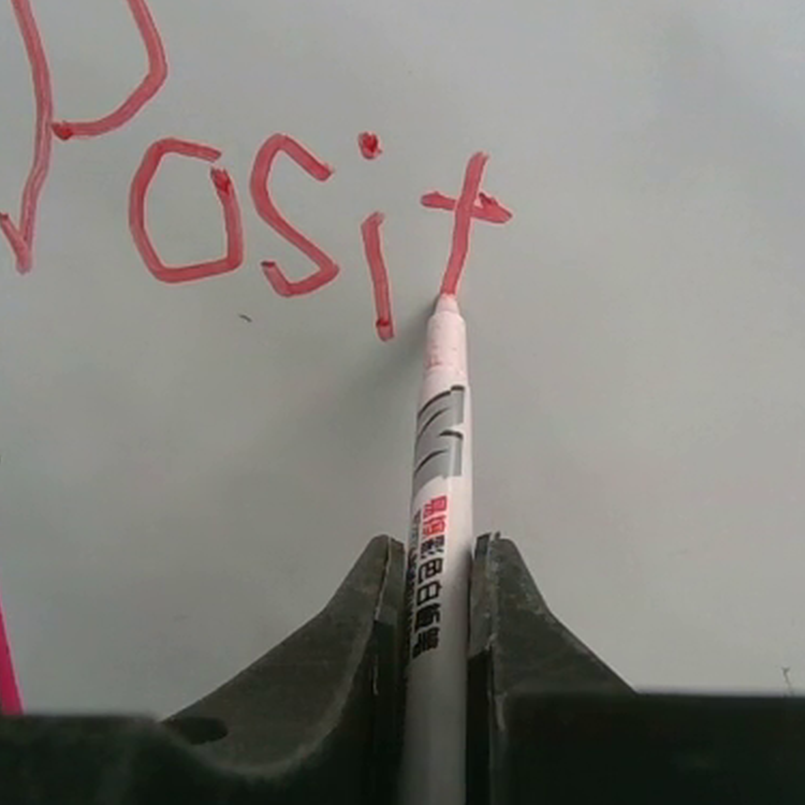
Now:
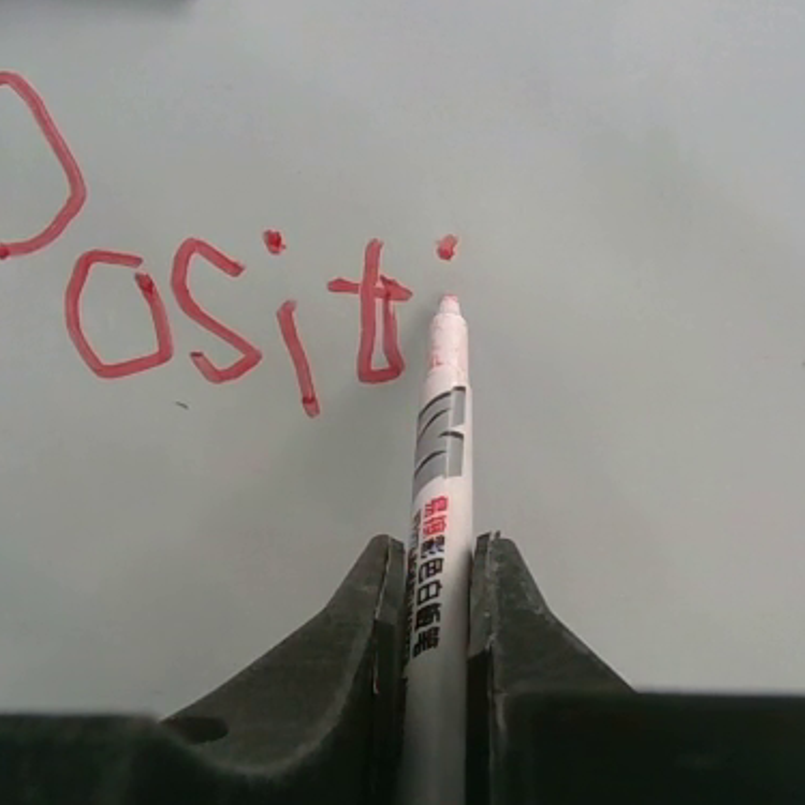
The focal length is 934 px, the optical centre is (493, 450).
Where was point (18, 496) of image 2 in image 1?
[55, 403]
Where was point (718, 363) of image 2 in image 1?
out of view
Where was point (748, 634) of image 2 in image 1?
[796, 596]
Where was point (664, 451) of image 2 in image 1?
[746, 405]
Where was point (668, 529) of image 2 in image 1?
[736, 485]
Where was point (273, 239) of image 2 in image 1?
[369, 142]
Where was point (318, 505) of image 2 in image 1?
[378, 435]
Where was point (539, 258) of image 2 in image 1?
[653, 189]
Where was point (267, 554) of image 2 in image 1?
[316, 483]
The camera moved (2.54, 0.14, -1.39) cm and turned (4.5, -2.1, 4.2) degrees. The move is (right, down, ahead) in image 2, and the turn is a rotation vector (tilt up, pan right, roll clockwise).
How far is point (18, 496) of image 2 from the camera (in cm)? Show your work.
Match in image 1: (55, 403)
Lens distortion: small
Corrected for the turn = (55, 403) rotated by (-4.5, 2.1, -4.2) degrees = (96, 507)
Disparity in x = 96 - 18 = 78 px
Pixels from centre = 96 - 493 = -397 px
Depth = (focal length · move right - pixels from centre · move ahead) / disparity = (934 · 2.54 - (-397) · (-1.39)) / 78 = (2372.36 - 551.83) / 78 = 1820.53 / 78 = 23.3 cm
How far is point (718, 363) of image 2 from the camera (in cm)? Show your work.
Match in image 1: out of view, so can't triangulate
Depth ≈ 22.0 cm
